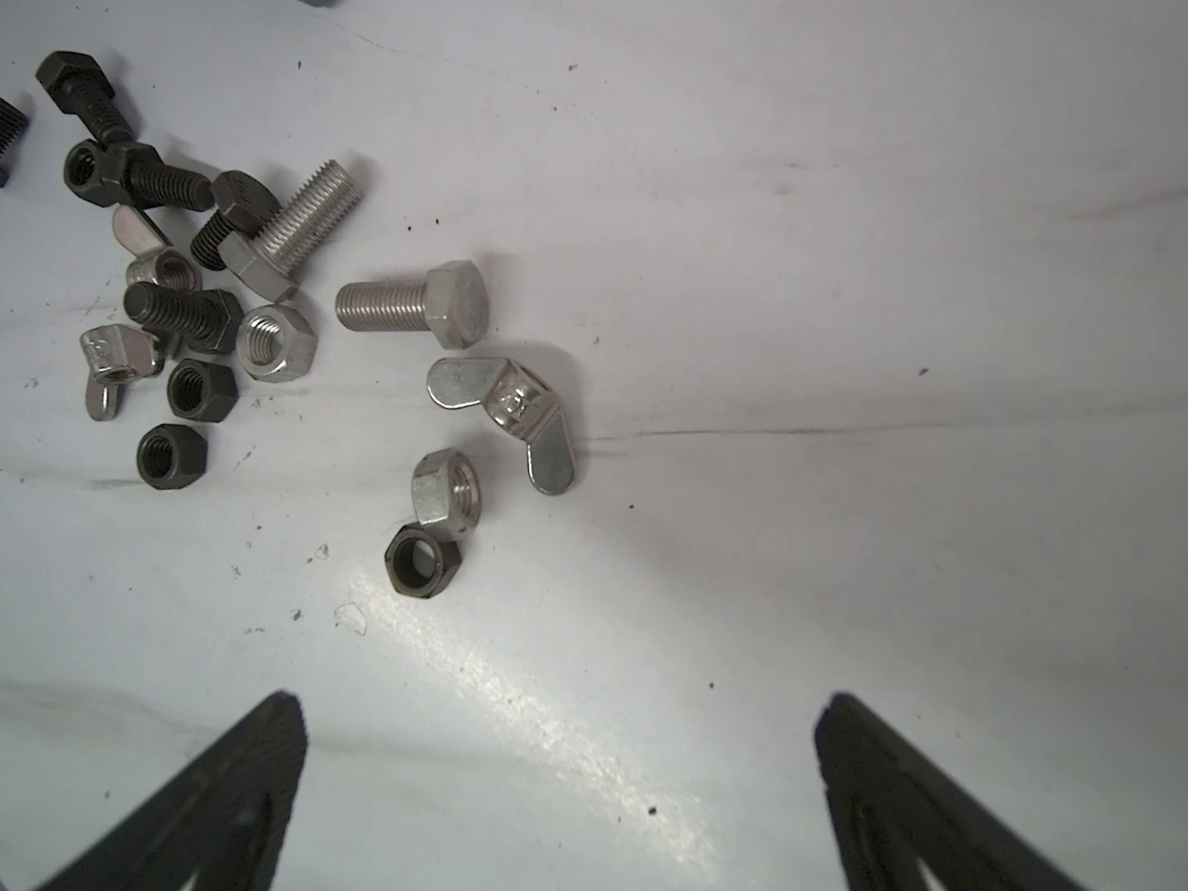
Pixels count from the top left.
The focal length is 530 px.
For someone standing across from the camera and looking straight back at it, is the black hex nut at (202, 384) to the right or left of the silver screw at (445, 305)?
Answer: Right
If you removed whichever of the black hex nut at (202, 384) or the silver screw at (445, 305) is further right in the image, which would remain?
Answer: The black hex nut
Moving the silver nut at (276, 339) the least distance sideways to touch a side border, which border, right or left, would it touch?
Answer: Left
